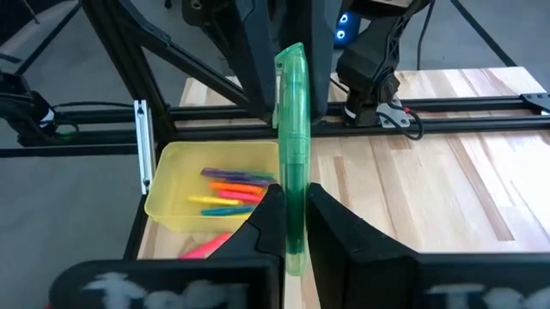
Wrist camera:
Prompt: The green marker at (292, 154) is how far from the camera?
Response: 101 mm

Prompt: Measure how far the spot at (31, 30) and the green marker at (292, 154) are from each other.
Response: 3459 mm

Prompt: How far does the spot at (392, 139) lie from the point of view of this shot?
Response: 512 mm

